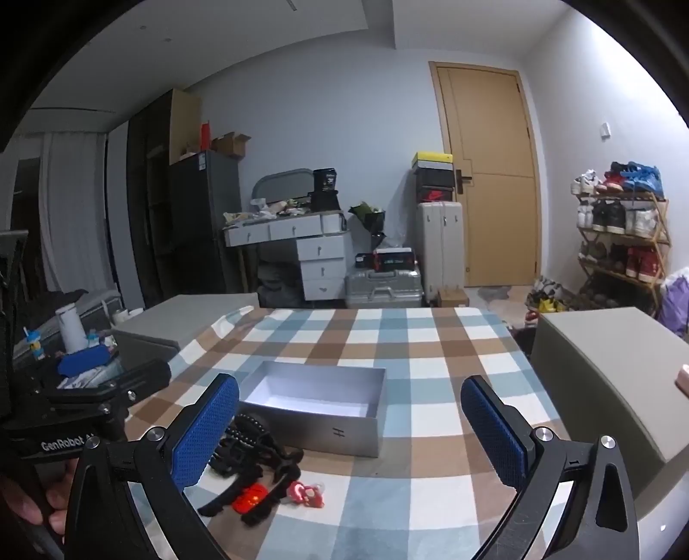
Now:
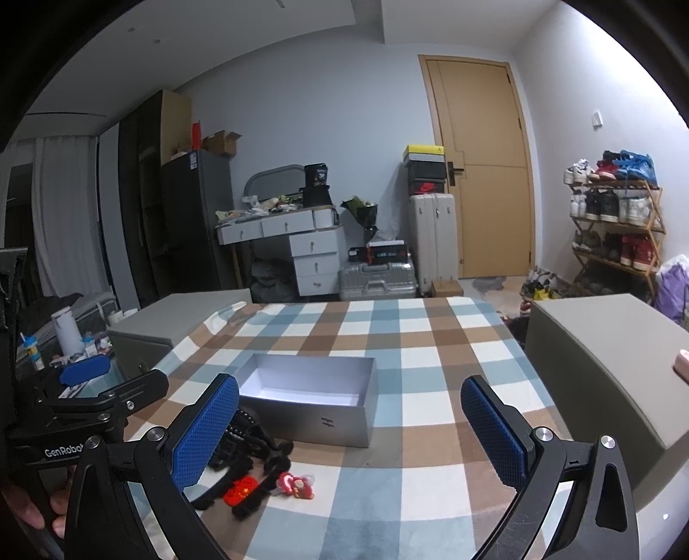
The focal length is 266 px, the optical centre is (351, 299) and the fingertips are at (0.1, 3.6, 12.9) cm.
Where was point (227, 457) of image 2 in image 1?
[236, 464]
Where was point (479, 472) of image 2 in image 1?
[485, 482]
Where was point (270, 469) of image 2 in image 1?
[280, 478]
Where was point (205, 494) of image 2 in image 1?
[213, 501]
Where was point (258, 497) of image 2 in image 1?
[267, 505]
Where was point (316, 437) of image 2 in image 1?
[326, 446]
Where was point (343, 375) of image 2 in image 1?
[352, 384]
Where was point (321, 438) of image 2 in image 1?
[331, 447]
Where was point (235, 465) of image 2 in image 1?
[244, 472]
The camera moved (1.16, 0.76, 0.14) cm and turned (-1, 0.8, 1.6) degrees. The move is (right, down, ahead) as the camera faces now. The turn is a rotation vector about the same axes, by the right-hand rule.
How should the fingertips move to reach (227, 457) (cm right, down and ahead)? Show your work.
In image 1: (236, 464)
Lens distortion: too large to triangulate
Depth ≈ 23.4 cm
Right of the camera ≈ -13.8 cm
Down from the camera ≈ 17.6 cm
From the fingertips = (right, down, depth) - fingertips = (-13.8, 17.6, 23.4) - (0.1, 3.6, 12.9) = (-13.9, 14.0, 10.5) cm
Between the fingers? no
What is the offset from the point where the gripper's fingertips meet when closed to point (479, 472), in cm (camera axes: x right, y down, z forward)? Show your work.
In image 1: (485, 482)
Lens distortion: too large to triangulate
Depth ≈ 20.1 cm
Right of the camera ≈ 12.8 cm
Down from the camera ≈ 17.2 cm
From the fingertips = (right, down, depth) - fingertips = (12.8, 17.2, 20.1) - (0.1, 3.6, 12.9) = (12.7, 13.6, 7.2) cm
Between the fingers? no
